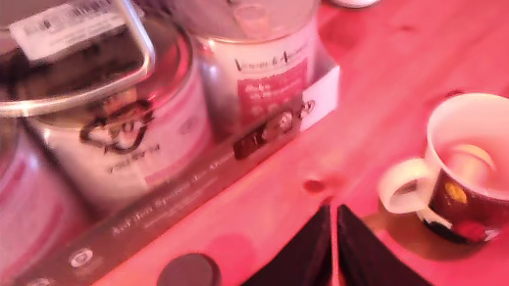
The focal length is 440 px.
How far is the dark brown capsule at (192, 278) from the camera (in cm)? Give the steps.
Real span ≈ 3.4 cm
Endpoints: (159, 278), (220, 278)
Span in the image = 220 − 159 = 61 px
Distance from the camera = focal length × real span / span in the image = 440 × 3.4 / 61 = 24.5 cm
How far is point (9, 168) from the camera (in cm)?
21.2
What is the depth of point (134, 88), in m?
0.237
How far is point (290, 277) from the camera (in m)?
0.086
